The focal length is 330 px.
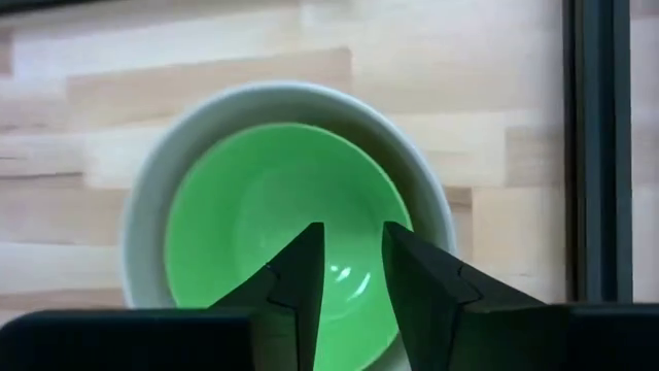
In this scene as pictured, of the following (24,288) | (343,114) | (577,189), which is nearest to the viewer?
(343,114)

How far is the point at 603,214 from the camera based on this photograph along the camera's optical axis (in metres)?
0.162

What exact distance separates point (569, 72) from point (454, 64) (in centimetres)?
6.0

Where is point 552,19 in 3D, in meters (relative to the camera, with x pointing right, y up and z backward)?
(0.124, 0.091, -0.184)

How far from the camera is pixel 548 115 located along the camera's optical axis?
0.605 feet

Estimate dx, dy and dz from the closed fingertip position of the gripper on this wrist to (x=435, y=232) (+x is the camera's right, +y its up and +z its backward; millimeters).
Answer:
(32, -1, -26)

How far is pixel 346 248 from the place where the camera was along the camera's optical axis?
0.628 feet

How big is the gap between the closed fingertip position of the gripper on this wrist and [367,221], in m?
0.079

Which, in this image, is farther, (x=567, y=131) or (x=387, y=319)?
(x=567, y=131)

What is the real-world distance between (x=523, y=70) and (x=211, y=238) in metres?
0.197

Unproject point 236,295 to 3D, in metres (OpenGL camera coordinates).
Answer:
(-0.017, -0.021, -0.062)

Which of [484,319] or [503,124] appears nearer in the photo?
[484,319]

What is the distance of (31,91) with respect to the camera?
0.882 ft

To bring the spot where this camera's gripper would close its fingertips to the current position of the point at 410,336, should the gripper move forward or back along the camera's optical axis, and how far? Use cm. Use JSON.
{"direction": "back", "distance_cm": 2.5}

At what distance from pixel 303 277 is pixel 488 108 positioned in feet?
0.552

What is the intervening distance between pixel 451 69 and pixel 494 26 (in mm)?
33

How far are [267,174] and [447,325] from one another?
14.1cm

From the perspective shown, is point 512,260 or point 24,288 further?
point 24,288

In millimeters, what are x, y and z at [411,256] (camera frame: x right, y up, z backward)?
(20, -17, -81)

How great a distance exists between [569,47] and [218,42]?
0.214 m

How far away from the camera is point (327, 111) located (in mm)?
146

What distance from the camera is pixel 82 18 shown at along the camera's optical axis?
0.257 meters

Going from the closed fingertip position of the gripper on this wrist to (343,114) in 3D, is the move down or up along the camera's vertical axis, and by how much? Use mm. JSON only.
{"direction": "up", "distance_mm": 48}

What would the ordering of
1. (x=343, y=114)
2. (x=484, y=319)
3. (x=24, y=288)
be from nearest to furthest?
1. (x=484, y=319)
2. (x=343, y=114)
3. (x=24, y=288)

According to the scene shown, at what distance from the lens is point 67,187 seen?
26.1 centimetres

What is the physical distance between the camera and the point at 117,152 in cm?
25.0

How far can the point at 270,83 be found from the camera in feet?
0.470
